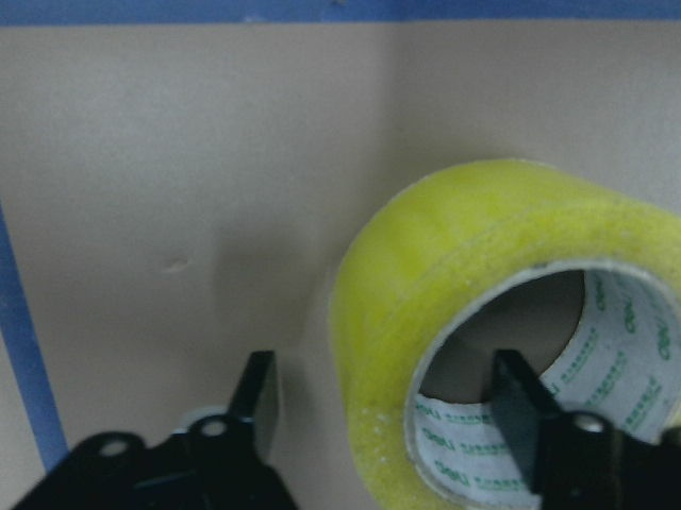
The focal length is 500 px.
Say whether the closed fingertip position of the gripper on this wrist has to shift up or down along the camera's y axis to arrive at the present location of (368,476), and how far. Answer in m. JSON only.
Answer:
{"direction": "down", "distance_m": 0.019}

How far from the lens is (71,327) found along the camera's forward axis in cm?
15.7

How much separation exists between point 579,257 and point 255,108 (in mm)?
93

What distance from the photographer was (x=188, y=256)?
0.153 m

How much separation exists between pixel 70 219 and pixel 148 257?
0.94 inches

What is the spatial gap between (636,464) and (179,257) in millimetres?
129

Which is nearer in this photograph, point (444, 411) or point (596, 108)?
point (596, 108)

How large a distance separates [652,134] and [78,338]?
0.642ft

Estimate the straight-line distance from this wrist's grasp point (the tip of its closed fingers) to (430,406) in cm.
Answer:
3.0

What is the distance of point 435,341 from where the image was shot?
0.115 metres

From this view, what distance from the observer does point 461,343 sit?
17.8 cm

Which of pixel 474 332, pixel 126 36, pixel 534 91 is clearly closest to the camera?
pixel 126 36

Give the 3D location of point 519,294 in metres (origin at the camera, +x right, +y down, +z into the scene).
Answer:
(0.059, 0.014, 0.172)

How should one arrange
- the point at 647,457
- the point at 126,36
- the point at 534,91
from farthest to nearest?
the point at 534,91 → the point at 126,36 → the point at 647,457

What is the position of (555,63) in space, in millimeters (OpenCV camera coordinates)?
(61, -57, 148)

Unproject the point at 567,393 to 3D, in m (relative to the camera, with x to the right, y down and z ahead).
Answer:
(0.076, 0.049, 0.174)

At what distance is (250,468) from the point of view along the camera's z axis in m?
0.087

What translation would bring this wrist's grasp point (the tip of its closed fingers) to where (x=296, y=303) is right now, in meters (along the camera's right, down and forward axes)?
(-0.029, -0.022, 0.005)

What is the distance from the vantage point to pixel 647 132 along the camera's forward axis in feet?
0.523

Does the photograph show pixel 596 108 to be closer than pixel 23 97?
No

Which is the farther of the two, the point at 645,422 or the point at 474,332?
the point at 474,332

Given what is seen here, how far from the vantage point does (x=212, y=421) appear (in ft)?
0.356

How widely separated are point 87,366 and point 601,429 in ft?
0.492

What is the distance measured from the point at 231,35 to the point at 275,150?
32 mm

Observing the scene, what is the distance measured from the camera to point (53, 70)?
13.0cm

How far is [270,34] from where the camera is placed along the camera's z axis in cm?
13.4

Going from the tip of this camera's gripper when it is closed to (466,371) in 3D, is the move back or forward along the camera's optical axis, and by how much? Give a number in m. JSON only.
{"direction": "forward", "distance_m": 0.024}
